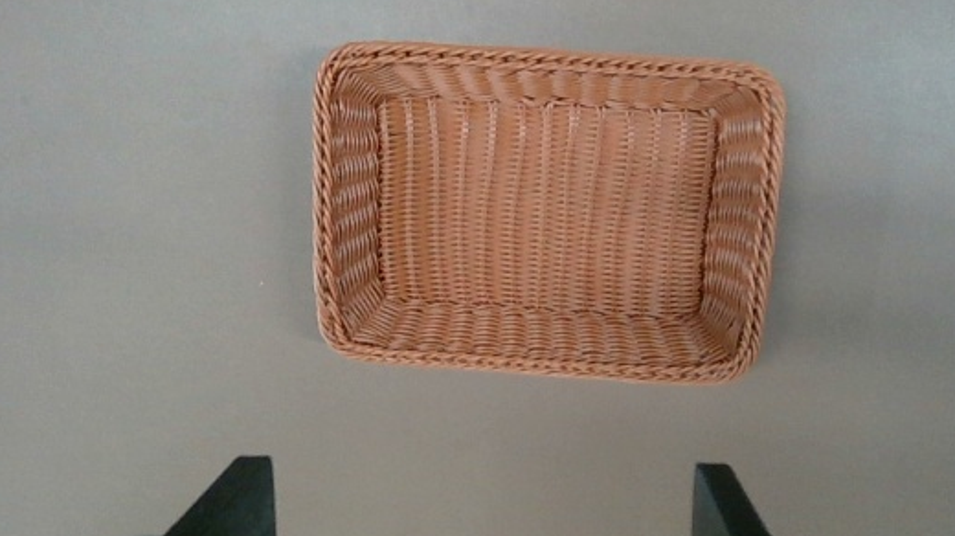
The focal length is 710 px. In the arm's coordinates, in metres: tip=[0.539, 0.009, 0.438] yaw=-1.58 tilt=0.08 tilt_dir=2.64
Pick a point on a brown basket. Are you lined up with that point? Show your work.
Brown basket: pixel (533, 212)
Going straight down, the gripper lands at: (536, 226)
Gap right in the picture ≈ -0.002 m
Gap up in the picture ≈ 0.012 m
Picture right, in the arm's axes = (cos(yaw), sin(yaw)) = (cos(-1.58), sin(-1.58)) = (-0.009, -1.000)
Picture up, in the arm's axes = (-sin(yaw), cos(yaw)) = (1.000, -0.009)
Move = gap right * picture right + gap up * picture up = -0.002 * (-0.009, -1.000) + 0.012 * (1.000, -0.009) = (0.012, 0.002) m
Goal = tip + move = (0.539, 0.009) + (0.012, 0.002) = (0.551, 0.011) m
Distance to move = sqrt(0.012^2 + 0.002^2) = 0.012 m
Lined up (within 0.02 m)? 0.012 < 0.02, so yes
